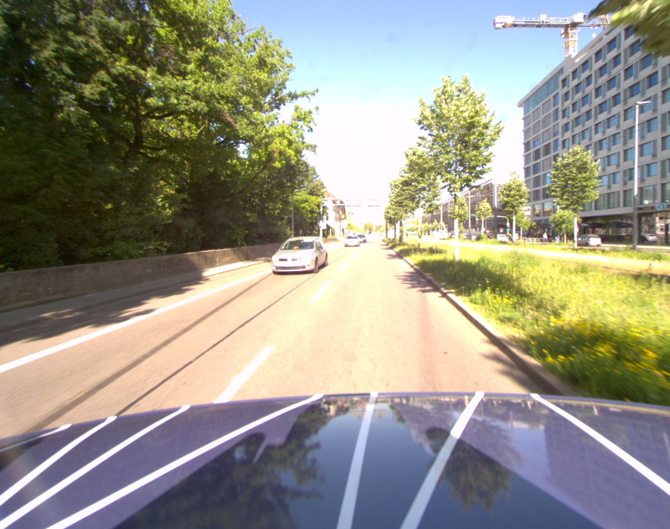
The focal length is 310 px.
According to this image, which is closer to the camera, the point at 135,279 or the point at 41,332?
the point at 41,332

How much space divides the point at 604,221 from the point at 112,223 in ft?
242

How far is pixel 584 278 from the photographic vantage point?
784cm

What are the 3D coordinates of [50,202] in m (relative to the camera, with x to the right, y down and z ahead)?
(-6.81, -1.55, 8.50)

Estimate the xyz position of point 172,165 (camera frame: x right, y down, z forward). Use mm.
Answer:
(-7319, -4593, 15136)

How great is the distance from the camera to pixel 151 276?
11.4 metres

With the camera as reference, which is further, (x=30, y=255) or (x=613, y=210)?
(x=613, y=210)

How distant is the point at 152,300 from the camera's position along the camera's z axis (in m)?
9.39

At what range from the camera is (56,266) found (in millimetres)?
9457

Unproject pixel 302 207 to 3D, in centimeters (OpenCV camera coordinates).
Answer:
(-371, -699, 3855)

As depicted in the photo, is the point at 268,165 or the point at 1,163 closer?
the point at 1,163

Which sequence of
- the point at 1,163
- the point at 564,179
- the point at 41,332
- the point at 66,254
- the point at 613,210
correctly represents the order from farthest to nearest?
1. the point at 613,210
2. the point at 564,179
3. the point at 66,254
4. the point at 1,163
5. the point at 41,332

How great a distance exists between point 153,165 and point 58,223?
539cm

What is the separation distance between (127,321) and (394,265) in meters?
10.8

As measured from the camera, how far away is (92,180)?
29.7 feet

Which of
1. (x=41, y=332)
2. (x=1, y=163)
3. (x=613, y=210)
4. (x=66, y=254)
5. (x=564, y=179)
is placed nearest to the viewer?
(x=41, y=332)

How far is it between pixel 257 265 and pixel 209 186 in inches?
209

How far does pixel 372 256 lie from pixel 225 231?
30.8 ft

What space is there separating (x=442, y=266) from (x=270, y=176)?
18.6 m

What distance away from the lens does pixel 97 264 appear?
35.7 feet

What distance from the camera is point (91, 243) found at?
405 inches

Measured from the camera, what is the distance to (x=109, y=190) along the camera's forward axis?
33.1 feet

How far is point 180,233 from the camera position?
14.0 meters
